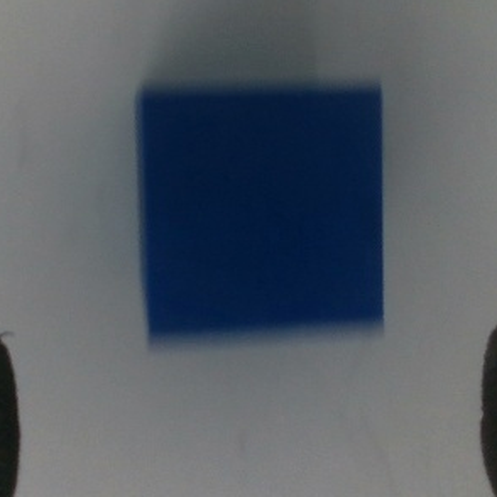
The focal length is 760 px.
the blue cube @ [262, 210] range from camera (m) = 0.160
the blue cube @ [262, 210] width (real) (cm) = 5.2
